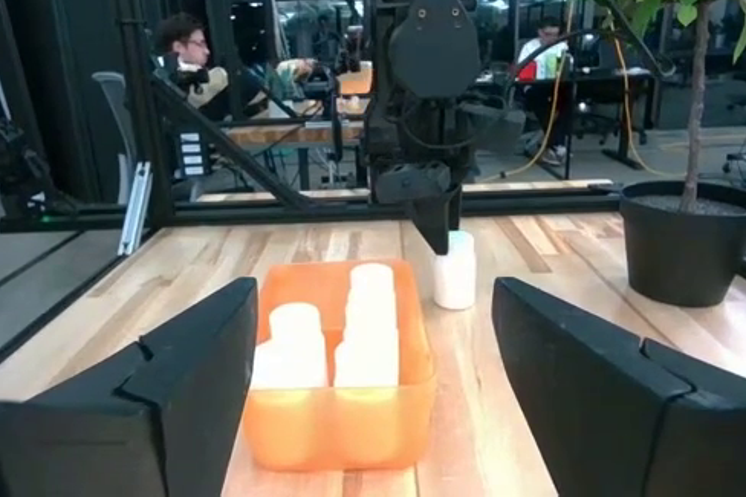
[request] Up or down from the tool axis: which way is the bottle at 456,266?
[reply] Down.
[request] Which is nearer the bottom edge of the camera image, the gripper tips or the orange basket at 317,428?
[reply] The orange basket at 317,428.
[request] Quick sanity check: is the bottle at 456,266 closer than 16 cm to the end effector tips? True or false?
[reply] False.
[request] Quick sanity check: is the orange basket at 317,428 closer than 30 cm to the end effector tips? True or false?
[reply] True.
